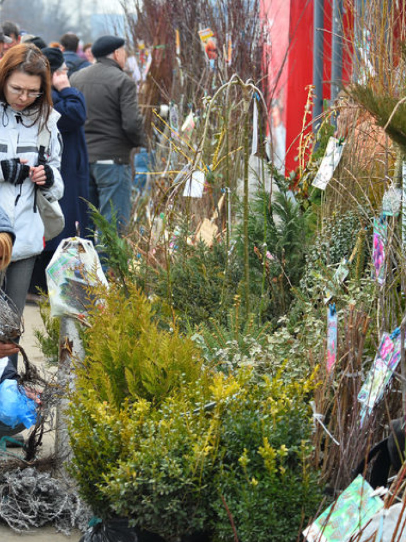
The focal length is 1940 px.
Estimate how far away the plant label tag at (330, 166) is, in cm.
881.2
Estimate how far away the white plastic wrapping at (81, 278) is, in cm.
787.5
